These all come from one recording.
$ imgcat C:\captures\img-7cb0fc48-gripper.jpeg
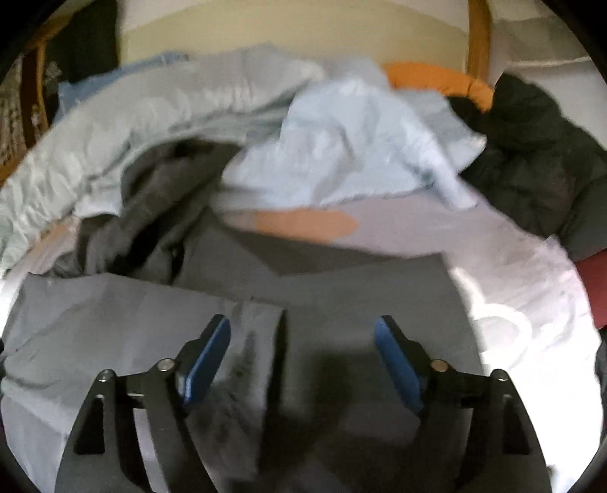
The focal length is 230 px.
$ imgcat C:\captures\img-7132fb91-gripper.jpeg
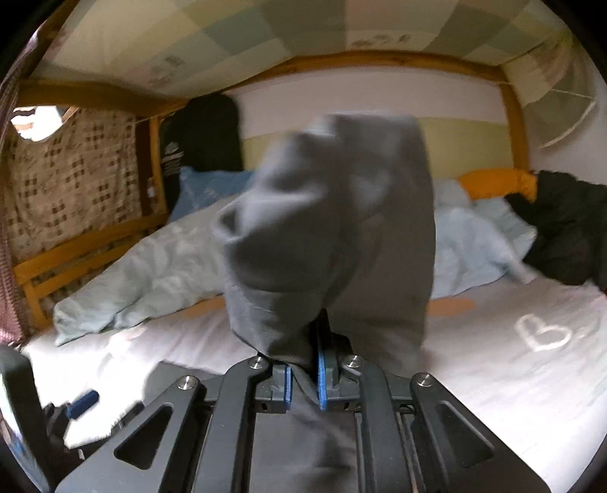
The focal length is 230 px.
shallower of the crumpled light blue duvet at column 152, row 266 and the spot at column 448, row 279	The spot at column 448, row 279.
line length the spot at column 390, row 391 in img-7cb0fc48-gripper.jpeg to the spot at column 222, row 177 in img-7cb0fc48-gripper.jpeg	30 cm.
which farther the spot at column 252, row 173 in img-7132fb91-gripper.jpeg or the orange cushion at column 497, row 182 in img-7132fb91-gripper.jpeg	The spot at column 252, row 173 in img-7132fb91-gripper.jpeg.
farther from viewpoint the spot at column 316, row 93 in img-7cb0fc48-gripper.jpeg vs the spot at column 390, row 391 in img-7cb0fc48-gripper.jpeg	The spot at column 316, row 93 in img-7cb0fc48-gripper.jpeg.
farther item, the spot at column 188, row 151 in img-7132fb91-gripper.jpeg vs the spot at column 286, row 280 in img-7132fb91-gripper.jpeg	The spot at column 188, row 151 in img-7132fb91-gripper.jpeg.
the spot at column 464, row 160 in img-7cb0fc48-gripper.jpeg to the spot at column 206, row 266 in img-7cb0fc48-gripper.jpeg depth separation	15 cm.
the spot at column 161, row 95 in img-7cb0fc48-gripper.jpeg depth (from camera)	35 cm.
